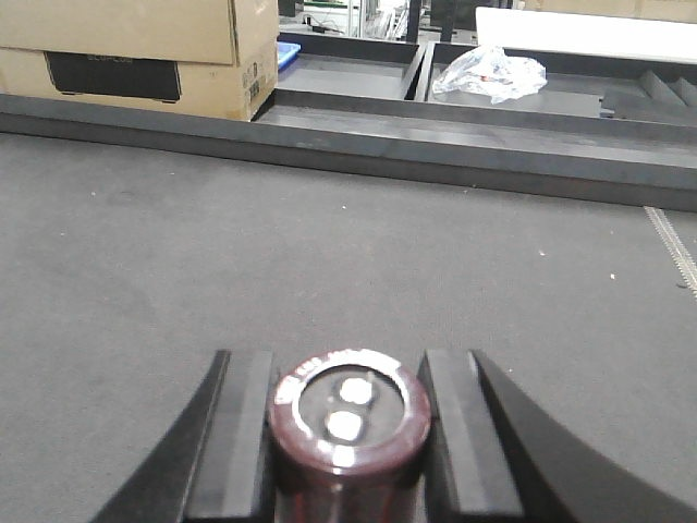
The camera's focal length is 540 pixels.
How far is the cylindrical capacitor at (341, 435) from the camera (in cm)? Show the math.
Actual size ~ 2.5 cm
Opposite edges: (273, 435), (427, 435)
Size in the image = 427 - 273 = 154 px
Distance from the camera = focal length * actual size / size in the image = 540 * 2.5 / 154 = 8.8 cm
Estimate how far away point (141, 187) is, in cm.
87.6
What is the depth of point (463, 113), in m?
1.139
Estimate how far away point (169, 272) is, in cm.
70.1
